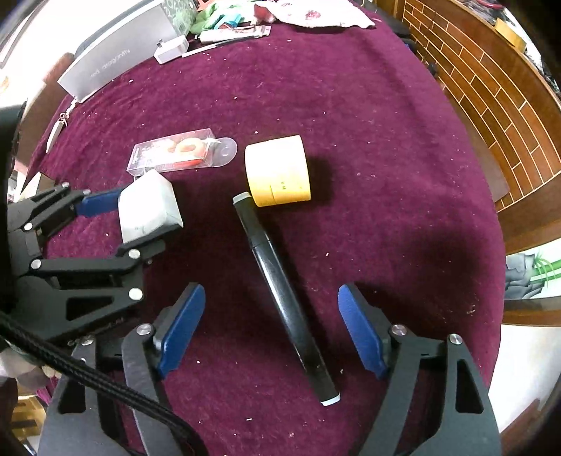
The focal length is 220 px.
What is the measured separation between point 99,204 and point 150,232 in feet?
0.186

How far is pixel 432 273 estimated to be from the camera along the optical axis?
0.365 feet

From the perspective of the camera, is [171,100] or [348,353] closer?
[348,353]

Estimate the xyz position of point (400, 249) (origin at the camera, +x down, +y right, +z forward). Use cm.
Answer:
(1.2, 8.3, 12.0)

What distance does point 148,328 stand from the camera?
69 millimetres

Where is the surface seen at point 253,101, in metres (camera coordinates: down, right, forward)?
(-0.116, -0.015, 0.170)

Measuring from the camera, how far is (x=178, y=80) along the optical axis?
0.675 feet

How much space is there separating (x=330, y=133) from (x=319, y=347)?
150 mm

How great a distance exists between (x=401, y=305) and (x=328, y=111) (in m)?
0.155

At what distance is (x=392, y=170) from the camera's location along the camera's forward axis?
13.3 cm

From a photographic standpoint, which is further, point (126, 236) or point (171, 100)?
point (171, 100)

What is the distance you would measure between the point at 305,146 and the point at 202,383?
188mm

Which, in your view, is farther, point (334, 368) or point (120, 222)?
point (120, 222)

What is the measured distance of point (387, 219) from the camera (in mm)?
126

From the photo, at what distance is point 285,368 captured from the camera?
11.6cm

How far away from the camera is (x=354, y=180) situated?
0.136 meters

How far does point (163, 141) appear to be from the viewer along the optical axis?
6.35 inches
